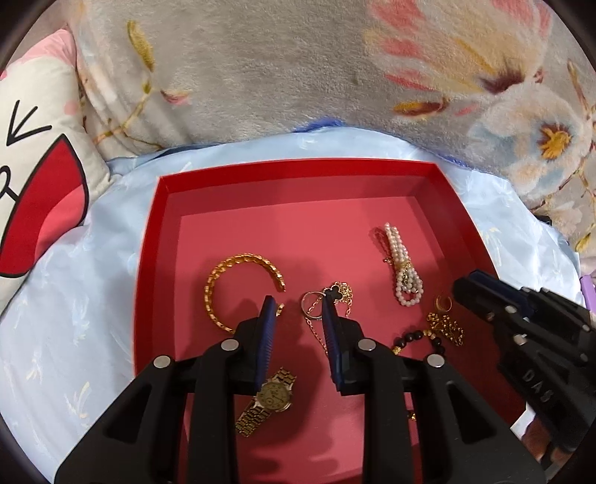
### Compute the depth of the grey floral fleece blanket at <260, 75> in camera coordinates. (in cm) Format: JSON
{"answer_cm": 17.4}

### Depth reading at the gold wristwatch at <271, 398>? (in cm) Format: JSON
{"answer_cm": 10.9}

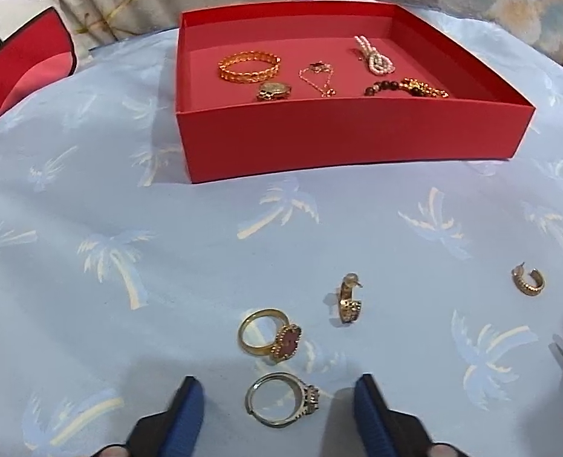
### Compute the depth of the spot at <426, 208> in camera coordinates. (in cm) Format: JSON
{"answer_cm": 20.1}

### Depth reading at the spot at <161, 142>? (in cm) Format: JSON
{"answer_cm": 25.3}

